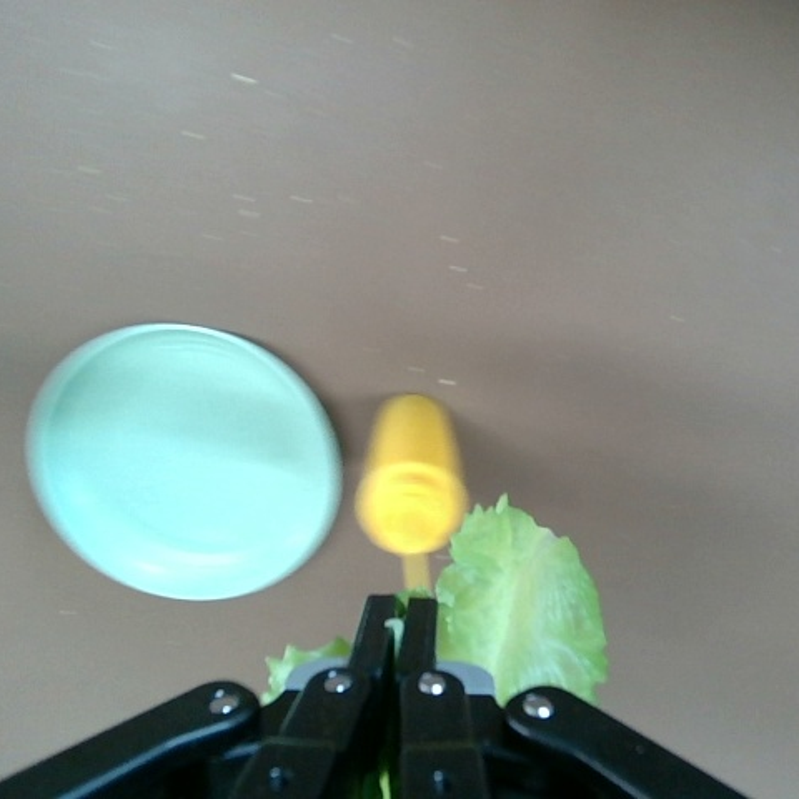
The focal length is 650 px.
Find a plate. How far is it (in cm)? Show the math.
Pixel: (185, 466)
Edge pixels: (29, 462), (340, 462)
Size in the image = 340 - 29 = 311 px
True size ≈ 20.3 cm
Distance from the camera = focal length · true size / size in the image = 650 · 20.3 / 311 = 42.4 cm
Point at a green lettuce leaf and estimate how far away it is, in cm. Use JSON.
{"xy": [518, 595], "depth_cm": 17.1}
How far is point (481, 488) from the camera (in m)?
0.469
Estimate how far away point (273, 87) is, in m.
0.386
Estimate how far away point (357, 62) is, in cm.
38.4
